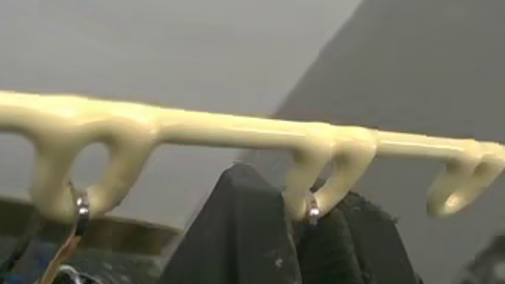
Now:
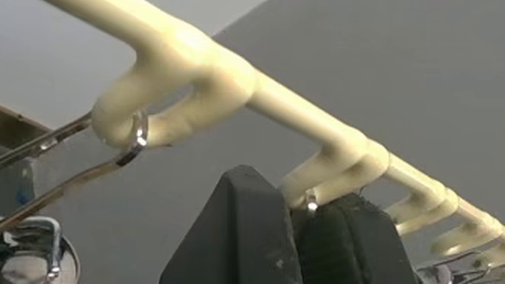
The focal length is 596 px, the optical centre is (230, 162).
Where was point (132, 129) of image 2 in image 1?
moved
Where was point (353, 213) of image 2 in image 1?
on the gripper
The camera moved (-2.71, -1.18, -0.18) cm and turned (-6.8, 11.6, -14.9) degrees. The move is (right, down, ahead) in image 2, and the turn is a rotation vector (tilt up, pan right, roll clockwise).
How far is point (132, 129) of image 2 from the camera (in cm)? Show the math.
Same point in image 1: it moved, so can't triangulate
Depth by eye ≈ 8.1 cm
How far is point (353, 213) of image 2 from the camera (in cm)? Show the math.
Same point in image 1: it moves with the camera, so can't triangulate
Depth by eye ≈ 8.2 cm
